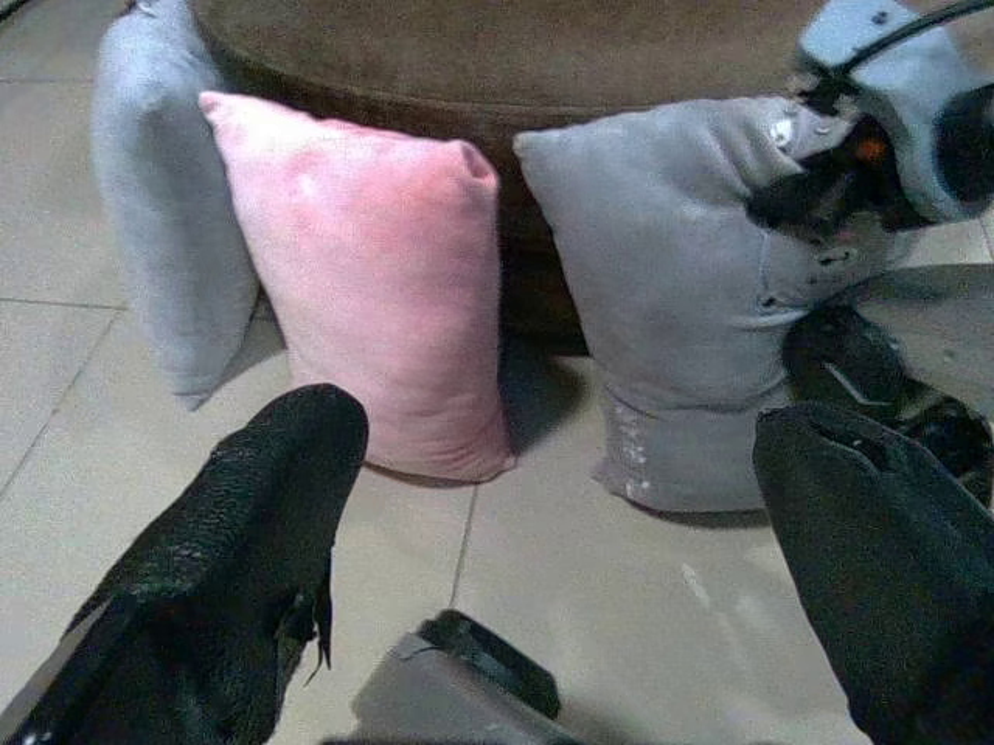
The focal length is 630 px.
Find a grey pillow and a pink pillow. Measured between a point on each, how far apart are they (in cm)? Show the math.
Grey pillow: pixel (688, 294), depth ≈ 40.6 cm
Pink pillow: pixel (370, 224), depth ≈ 43.7 cm
Offset in the image plane ≈ 21.8 cm
Depth offset = 43.7 - 40.6 = 3.1 cm
Distance = sqrt(offset in the image plane^2 + depth offset^2) = sqrt(21.8^2 + 3.1^2) = 22.0 cm
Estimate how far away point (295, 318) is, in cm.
53.7
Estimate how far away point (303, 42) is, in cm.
47.7
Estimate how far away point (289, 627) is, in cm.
7.1
